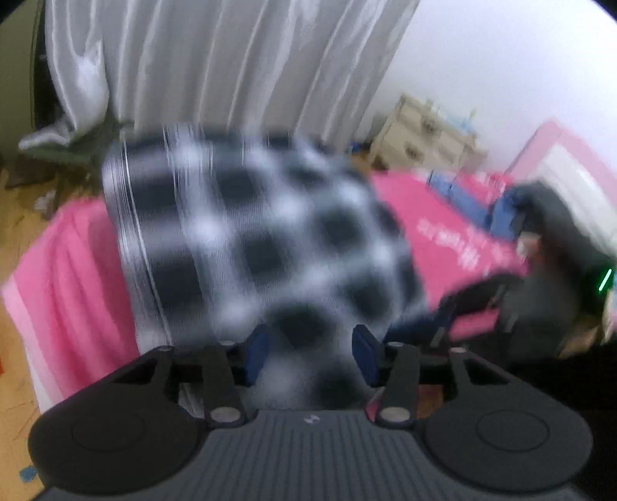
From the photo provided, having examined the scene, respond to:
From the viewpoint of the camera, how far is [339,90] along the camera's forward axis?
116.5cm

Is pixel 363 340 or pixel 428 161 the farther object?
pixel 428 161

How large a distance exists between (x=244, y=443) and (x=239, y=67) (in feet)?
3.76

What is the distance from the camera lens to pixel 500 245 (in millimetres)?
551

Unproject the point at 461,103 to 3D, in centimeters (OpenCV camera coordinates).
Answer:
(93.1, -98.7, 138.1)

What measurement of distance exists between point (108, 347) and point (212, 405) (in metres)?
0.12

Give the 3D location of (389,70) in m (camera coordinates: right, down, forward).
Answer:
(0.458, -1.113, 1.327)

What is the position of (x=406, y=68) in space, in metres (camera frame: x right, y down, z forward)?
(0.562, -1.139, 1.320)

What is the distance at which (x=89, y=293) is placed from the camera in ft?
0.48

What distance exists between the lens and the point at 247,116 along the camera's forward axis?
3.438 ft

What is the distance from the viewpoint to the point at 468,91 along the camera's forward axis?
1.32 meters

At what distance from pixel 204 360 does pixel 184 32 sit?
3.405ft

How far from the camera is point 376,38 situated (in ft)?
3.28

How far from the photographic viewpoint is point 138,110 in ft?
2.54

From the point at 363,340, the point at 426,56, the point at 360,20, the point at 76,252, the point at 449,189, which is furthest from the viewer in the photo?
the point at 426,56

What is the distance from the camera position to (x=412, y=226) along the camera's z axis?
405mm

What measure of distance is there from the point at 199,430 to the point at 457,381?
0.07 meters

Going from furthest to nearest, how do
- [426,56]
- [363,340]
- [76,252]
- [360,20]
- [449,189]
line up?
[426,56], [360,20], [449,189], [76,252], [363,340]

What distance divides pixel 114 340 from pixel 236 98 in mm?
1105

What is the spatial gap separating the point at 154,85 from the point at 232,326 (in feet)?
3.33

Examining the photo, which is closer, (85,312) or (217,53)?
(85,312)

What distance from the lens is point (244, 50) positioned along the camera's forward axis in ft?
2.65
